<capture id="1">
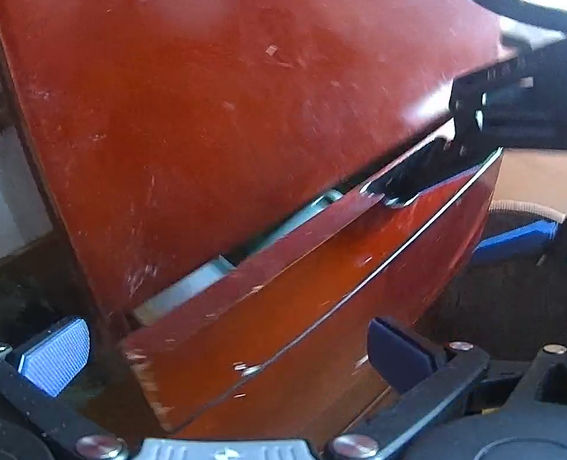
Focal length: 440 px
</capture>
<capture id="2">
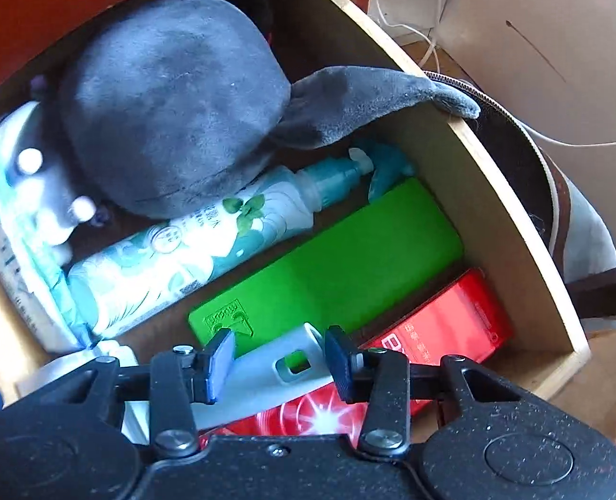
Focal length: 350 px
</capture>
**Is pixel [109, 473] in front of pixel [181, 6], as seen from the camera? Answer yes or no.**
Yes.

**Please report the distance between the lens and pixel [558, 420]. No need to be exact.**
56 millimeters.

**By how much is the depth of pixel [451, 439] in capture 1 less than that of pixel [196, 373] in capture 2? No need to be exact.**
34 millimeters.

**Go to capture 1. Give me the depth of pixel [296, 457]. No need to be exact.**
62 millimeters.

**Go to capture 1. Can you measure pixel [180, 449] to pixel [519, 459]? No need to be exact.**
55 millimeters.

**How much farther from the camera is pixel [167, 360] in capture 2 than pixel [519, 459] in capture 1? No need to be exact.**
29 millimeters.

